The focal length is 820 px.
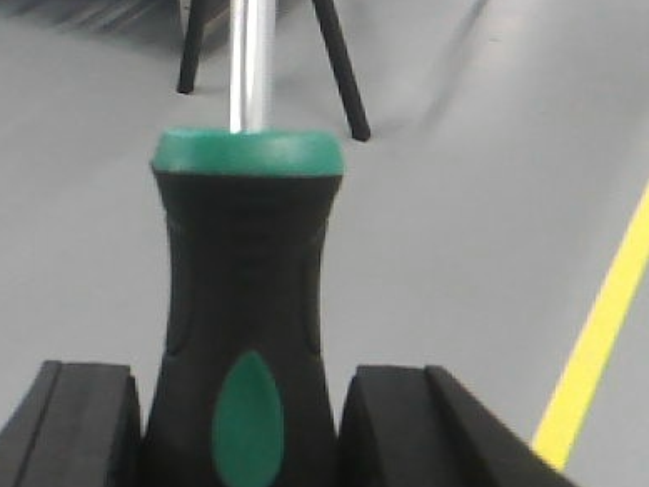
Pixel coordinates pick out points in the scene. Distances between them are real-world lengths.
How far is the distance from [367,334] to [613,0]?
160.9 cm

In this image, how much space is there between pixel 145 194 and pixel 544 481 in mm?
1856

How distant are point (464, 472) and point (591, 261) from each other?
169.2 centimetres

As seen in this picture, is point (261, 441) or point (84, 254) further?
point (84, 254)

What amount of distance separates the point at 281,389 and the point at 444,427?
0.020 meters

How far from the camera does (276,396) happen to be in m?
0.102

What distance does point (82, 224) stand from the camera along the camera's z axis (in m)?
1.810

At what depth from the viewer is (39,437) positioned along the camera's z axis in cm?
9.3

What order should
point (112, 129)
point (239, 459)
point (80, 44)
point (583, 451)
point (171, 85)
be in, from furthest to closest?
point (80, 44) > point (171, 85) > point (112, 129) > point (583, 451) > point (239, 459)

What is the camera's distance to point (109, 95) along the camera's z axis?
88.08 inches

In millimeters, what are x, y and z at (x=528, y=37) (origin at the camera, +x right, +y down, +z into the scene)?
(584, -597, 2436)

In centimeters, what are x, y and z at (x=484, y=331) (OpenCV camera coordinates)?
(29.1, 16.0, 156.2)

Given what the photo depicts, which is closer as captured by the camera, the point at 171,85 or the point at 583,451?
the point at 583,451

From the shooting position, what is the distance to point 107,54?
7.956 ft

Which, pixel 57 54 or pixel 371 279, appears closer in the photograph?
pixel 371 279

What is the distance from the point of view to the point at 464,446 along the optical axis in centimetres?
9.6

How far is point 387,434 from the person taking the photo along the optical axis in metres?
0.099

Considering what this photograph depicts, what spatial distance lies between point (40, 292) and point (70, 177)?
399mm

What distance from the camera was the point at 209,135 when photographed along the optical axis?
100 millimetres

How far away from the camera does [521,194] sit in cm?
187.1

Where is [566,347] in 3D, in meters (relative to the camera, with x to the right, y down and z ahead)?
(0.426, 0.184, 1.534)

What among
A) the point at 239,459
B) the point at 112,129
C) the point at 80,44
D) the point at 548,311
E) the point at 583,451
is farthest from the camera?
the point at 80,44

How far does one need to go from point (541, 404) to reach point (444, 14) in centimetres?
148.5
